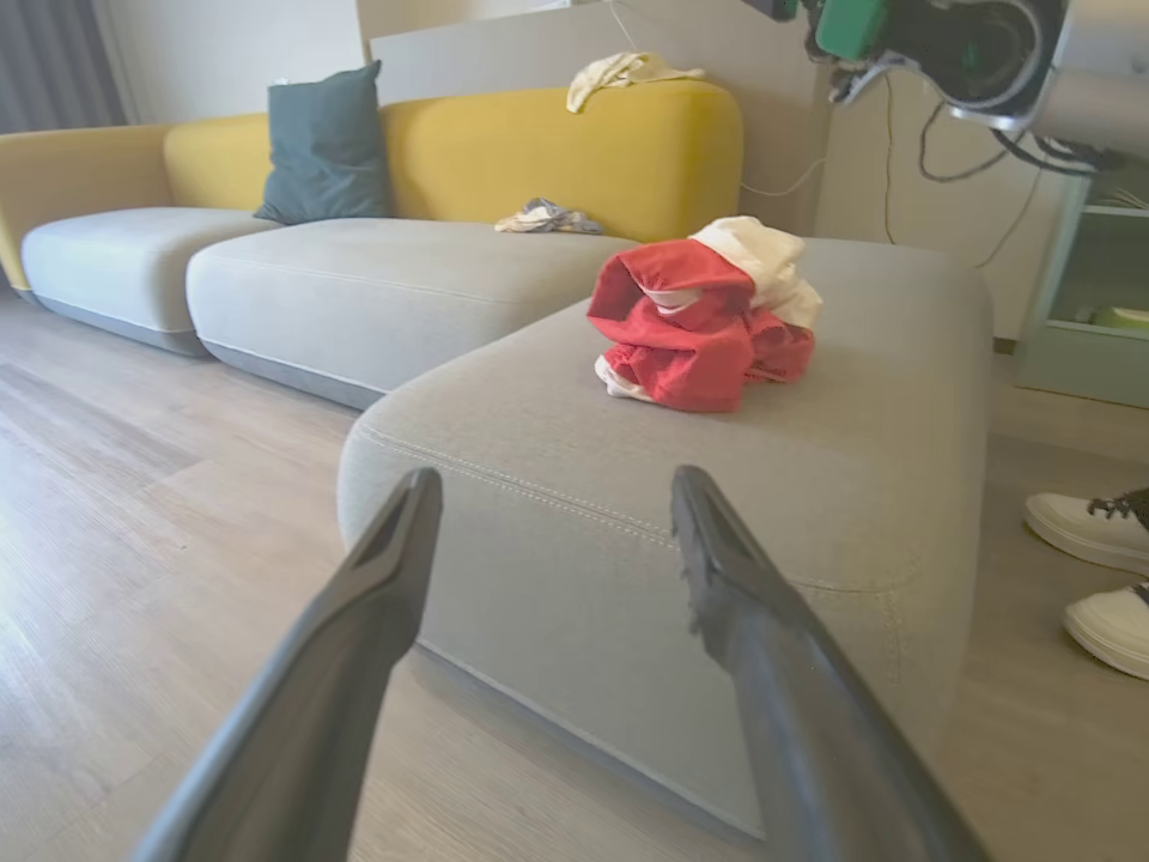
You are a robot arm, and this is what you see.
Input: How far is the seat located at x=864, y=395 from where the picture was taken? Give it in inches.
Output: 20.7 inches
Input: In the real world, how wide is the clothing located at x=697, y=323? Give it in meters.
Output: 0.205 meters
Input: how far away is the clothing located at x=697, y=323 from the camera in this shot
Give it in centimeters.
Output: 50.0 centimeters
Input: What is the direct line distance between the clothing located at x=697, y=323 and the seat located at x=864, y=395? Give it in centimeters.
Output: 16.9 centimeters
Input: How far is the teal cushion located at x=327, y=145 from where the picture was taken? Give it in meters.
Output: 1.610 meters
